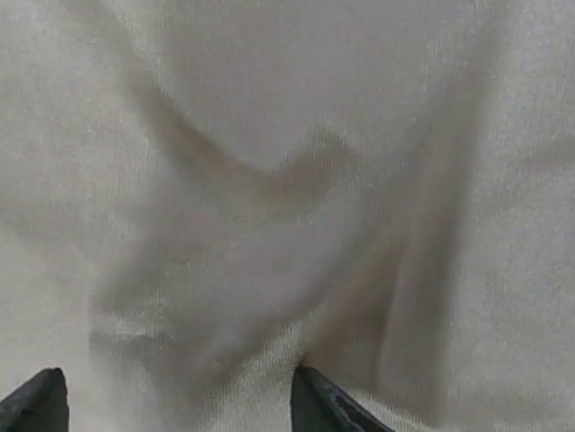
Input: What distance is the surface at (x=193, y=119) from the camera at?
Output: 14.3 centimeters
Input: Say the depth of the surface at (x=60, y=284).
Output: 15.7 centimeters
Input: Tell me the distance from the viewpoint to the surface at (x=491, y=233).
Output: 13.8 centimeters
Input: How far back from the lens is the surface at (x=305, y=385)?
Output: 13.6 centimeters
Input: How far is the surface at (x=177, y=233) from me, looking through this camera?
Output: 14.9 centimeters
